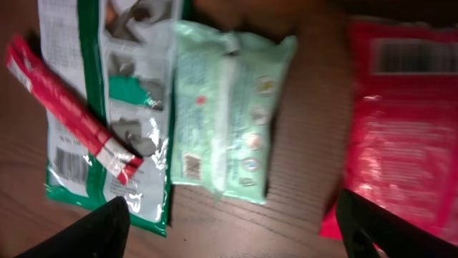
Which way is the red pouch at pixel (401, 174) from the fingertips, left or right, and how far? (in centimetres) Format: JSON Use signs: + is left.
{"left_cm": -10.5}
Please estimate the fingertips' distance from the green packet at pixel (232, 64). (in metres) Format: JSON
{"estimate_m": 0.094}
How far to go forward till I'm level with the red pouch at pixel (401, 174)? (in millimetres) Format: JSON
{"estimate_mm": 43}
